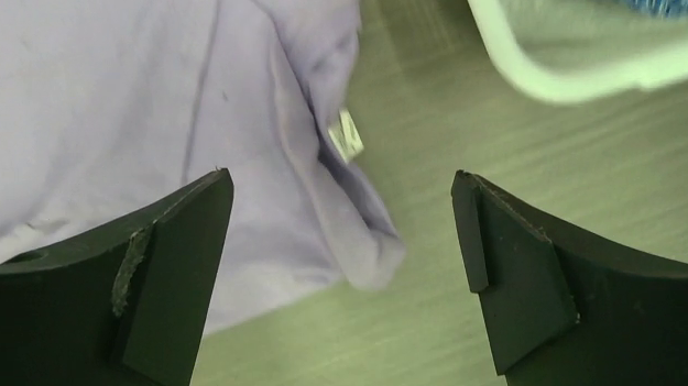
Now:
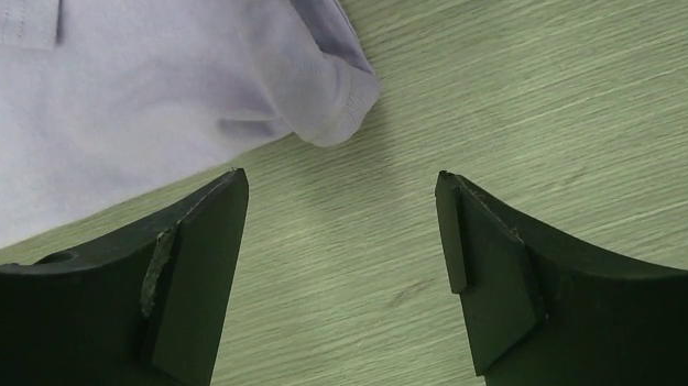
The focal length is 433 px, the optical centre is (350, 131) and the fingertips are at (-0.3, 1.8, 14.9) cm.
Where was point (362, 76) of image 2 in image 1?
[395, 247]
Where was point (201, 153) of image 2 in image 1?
[275, 297]
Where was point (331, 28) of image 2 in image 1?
[373, 212]
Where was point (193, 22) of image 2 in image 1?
[275, 204]
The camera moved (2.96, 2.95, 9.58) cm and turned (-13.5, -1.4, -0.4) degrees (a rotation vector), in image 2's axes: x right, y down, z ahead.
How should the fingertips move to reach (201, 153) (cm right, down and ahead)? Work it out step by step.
In image 1: (275, 297)
Lens distortion: small
Corrected for the turn = (275, 297) rotated by (13.5, 1.4, 0.4) degrees = (289, 187)
Parallax in x = 289 − 201 = 88 px
Pixels from centre = 289 − 350 = -61 px
Depth = (focal length × move right − pixels from centre × move ahead) ÷ parallax = (433 × 2.96 − (-61) × 9.58) ÷ 88 = (1281.68 − (-584.38)) ÷ 88 = 1866.06 ÷ 88 = 21.2 cm
Right of the camera = (x − centre x) × depth ÷ focal length = (201 − 350) × 21.2 ÷ 433 = -7.3 cm
Down from the camera = (y − centre y) × depth ÷ focal length = (153 − 131) × 21.2 ÷ 433 = 1.1 cm
From the fingertips = (right, down, depth) − fingertips = (-7.3, 1.1, 21.2) − (-0.3, 1.8, 14.9) = (-7.0, -0.7, 6.3) cm
Would closing now pinch that exact spot? no
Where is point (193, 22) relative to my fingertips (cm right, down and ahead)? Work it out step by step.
In image 1: (275, 204)
Lens distortion: small
Corrected for the turn = (275, 204) rotated by (13.5, 1.4, 0.4) degrees = (287, 101)
Parallax in x = 287 − 193 = 94 px
Pixels from centre = 287 − 350 = -63 px
Depth = (focal length × move right − pixels from centre × move ahead) ÷ parallax = (433 × 2.96 − (-63) × 9.58) ÷ 94 = (1281.68 − (-603.54)) ÷ 94 = 1885.22 ÷ 94 = 20.1 cm
Right of the camera = (x − centre x) × depth ÷ focal length = (193 − 350) × 20.1 ÷ 433 = -7.3 cm
Down from the camera = (y − centre y) × depth ÷ focal length = (22 − 131) × 20.1 ÷ 433 = -5.1 cm
From the fingertips = (right, down, depth) − fingertips = (-7.3, -5.1, 20.1) − (-0.3, 1.8, 14.9) = (-7.0, -6.9, 5.2) cm
Would closing now pinch that exact spot? no
